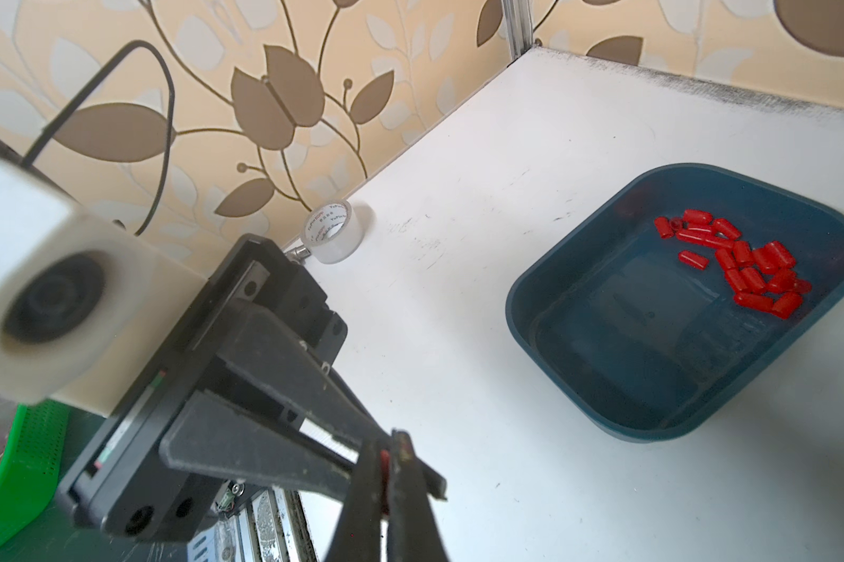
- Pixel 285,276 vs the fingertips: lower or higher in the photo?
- Higher.
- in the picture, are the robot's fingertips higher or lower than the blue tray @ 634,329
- Lower.
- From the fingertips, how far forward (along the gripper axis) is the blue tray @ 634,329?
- 8.6 in.
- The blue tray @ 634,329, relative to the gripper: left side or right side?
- Right.
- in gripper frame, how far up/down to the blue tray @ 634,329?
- Down: 5.0 in.
